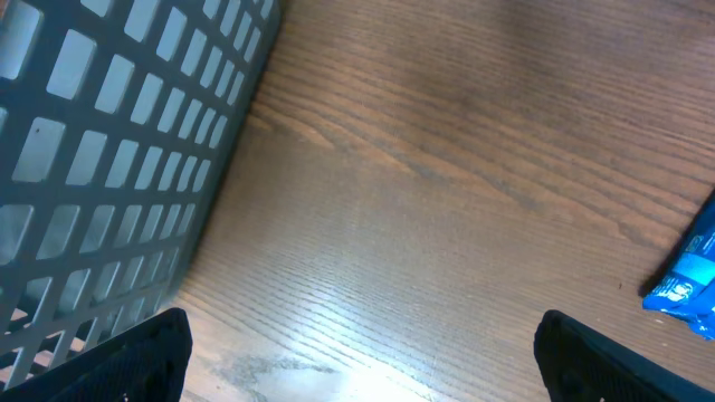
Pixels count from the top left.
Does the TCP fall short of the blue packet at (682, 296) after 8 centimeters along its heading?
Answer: yes
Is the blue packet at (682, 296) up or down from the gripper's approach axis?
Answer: down
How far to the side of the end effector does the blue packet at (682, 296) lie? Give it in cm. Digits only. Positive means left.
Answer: -23.8
